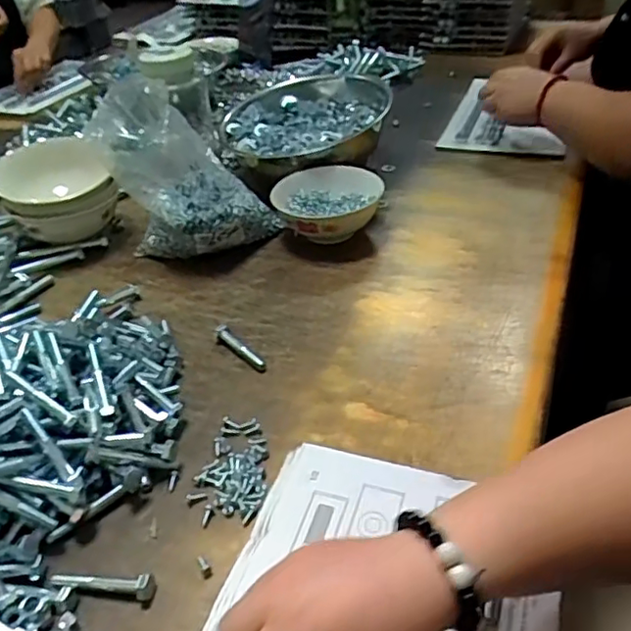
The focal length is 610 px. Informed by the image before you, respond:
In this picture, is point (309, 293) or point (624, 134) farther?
point (624, 134)

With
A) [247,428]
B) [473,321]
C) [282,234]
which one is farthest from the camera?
[282,234]

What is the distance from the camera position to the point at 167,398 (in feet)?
1.734

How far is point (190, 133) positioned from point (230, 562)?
1.659ft

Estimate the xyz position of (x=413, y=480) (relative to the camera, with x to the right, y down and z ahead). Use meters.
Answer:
(0.070, 0.118, 0.435)

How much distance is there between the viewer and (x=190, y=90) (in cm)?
81.1

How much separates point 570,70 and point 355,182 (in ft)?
1.726

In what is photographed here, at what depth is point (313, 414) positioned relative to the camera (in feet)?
1.723

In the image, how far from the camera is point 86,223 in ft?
2.504

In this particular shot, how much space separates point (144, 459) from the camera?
0.474 meters

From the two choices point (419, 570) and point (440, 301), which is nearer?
point (419, 570)

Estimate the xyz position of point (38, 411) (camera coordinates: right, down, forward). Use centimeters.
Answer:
(-21.6, 7.4, 47.5)

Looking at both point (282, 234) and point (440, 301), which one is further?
point (282, 234)

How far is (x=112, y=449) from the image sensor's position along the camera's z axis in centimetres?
46.5

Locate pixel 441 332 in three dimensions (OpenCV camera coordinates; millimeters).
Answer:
(123, 17, 595)

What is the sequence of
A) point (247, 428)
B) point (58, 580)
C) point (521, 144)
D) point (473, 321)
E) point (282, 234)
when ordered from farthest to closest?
point (521, 144) > point (282, 234) > point (473, 321) > point (247, 428) > point (58, 580)

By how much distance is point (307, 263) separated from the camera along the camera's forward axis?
0.712 meters

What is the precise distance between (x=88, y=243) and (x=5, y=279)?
0.361ft

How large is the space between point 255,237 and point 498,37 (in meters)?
1.026

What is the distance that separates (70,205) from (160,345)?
0.851 ft

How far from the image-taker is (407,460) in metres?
0.480

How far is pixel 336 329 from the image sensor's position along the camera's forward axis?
61.3 centimetres

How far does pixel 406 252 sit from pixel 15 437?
45.3 centimetres
